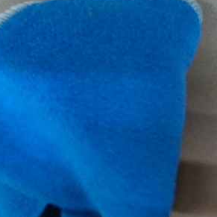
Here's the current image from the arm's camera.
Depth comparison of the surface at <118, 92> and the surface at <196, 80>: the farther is the surface at <196, 80>.
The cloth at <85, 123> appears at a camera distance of 11.5 cm.
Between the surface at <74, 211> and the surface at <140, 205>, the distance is 3.9 cm.
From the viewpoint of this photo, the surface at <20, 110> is 13.1 cm away.
